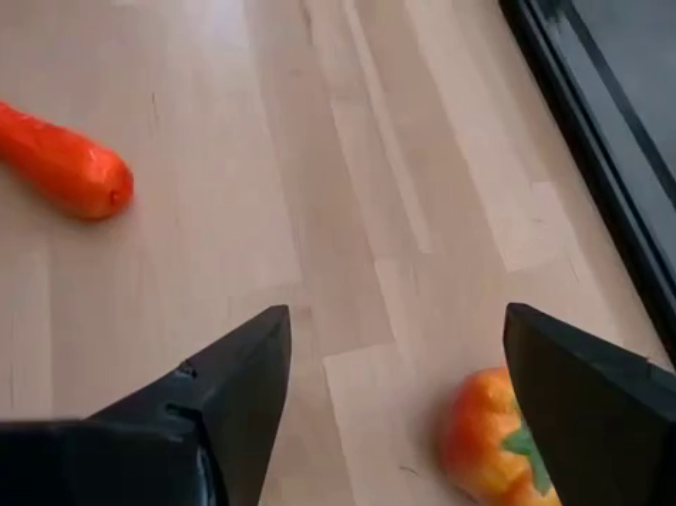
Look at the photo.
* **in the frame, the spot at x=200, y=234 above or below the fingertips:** Above
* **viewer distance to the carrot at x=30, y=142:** 260 mm
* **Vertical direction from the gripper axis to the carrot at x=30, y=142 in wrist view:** Up
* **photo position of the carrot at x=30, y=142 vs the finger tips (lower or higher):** Higher
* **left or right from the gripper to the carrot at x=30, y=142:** Left
